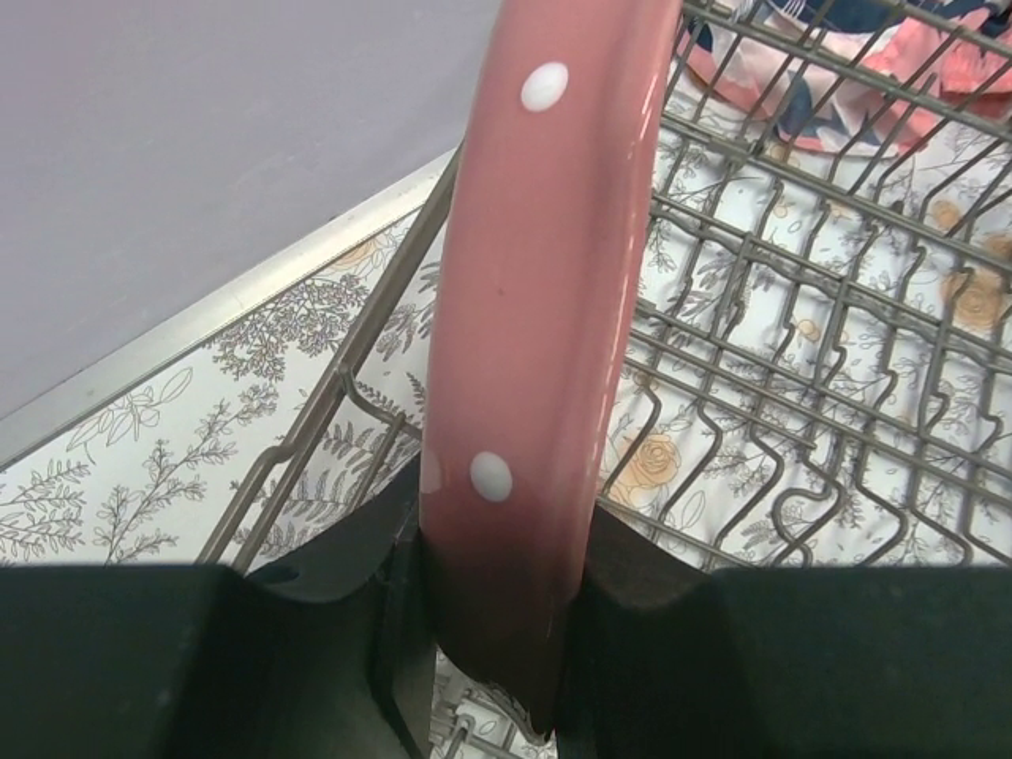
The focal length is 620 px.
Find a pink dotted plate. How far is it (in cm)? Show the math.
Position in the image: (543, 253)
Endpoints: (433, 338), (619, 367)
Span in pixels = √((619 − 433)² + (367 − 338)²) = 188 px
True span ≈ 2.5 cm
Depth = focal length × true span / span in pixels = 620 × 2.5 / 188 = 8.2 cm
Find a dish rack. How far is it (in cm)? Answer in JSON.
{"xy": [810, 418], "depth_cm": 31.3}
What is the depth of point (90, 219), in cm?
24.7
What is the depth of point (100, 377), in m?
0.299
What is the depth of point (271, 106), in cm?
26.4
